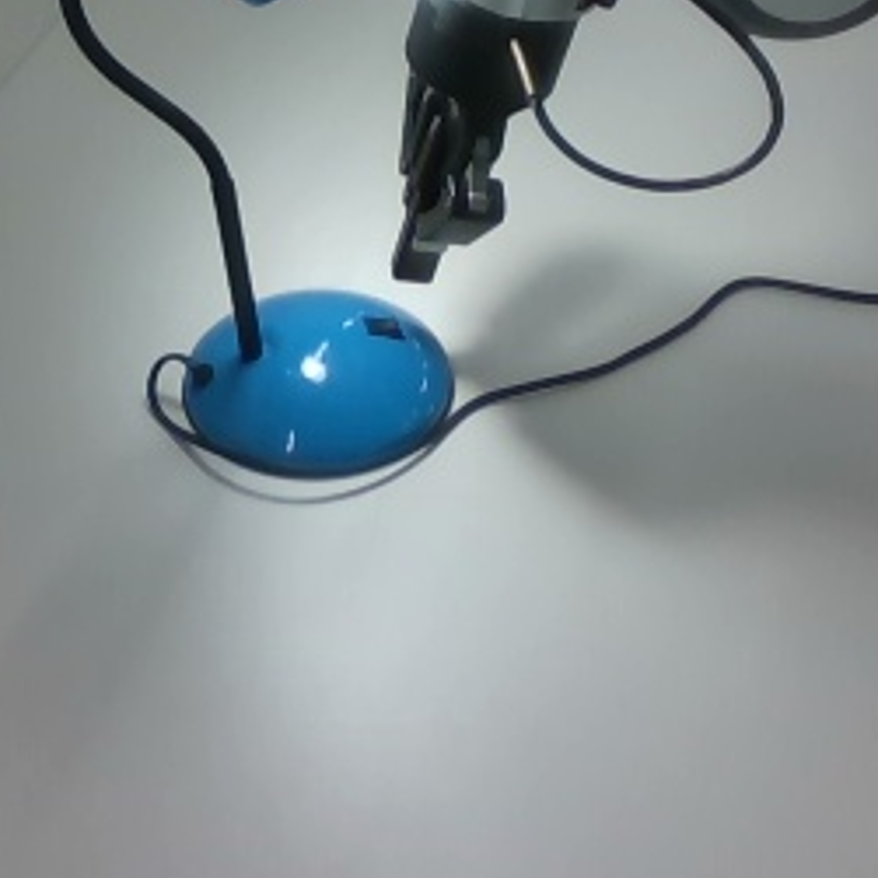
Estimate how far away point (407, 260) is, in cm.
107.0
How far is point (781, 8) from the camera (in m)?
0.835
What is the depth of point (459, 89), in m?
0.976
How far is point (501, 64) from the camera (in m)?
0.965
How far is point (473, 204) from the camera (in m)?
0.987
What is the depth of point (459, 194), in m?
1.001
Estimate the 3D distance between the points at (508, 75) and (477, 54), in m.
0.018
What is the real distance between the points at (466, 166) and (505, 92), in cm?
4.2
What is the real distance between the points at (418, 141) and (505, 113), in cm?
6.9
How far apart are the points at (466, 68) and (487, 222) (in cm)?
7.4
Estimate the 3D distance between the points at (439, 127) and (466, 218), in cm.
4.9
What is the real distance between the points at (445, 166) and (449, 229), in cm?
3.0
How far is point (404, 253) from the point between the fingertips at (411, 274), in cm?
2.2
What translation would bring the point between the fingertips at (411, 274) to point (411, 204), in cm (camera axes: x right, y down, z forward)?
-0.3, -3.5, -3.2
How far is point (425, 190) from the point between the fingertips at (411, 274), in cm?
6.9
